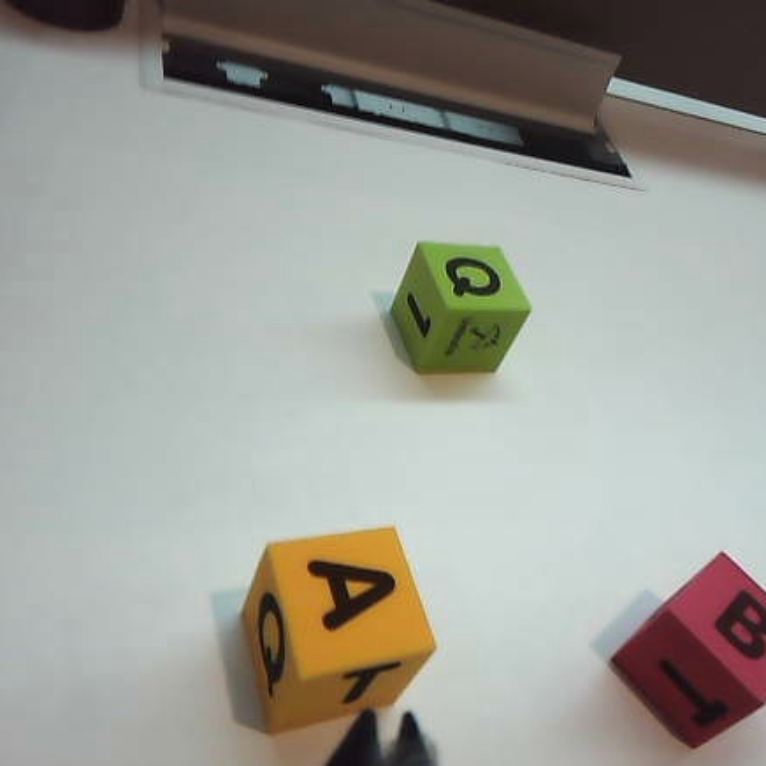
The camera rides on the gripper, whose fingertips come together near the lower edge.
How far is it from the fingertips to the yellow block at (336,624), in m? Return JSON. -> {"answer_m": 0.179}
